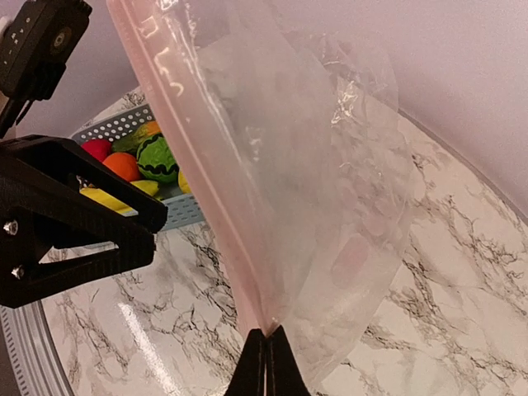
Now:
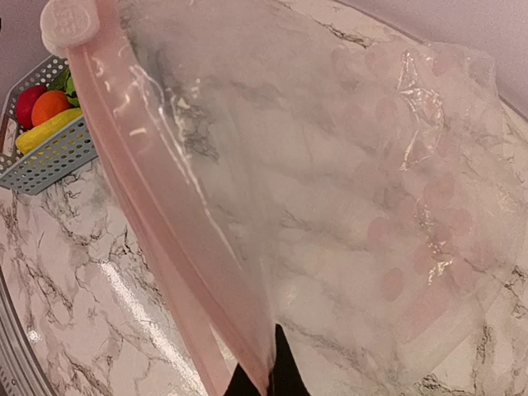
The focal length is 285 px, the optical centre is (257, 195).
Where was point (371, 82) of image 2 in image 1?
[419, 202]
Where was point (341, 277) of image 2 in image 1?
[375, 368]
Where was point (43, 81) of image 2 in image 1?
[106, 134]
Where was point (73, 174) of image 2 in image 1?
hidden
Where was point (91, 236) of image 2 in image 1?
[154, 306]
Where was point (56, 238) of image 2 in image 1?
[114, 298]
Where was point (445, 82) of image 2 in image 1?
[478, 204]
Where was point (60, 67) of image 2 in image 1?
[127, 126]
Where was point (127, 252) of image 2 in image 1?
[193, 328]
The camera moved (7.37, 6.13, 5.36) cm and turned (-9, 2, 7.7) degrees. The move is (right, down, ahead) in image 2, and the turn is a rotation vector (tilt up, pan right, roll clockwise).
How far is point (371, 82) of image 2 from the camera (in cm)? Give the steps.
Same point in image 1: (419, 202)
Lens distortion: too large to triangulate
Estimated depth: about 31.1 cm
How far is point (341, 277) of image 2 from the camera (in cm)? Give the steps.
Same point in image 1: (375, 368)
Lens distortion: too large to triangulate
Estimated depth: about 24.8 cm
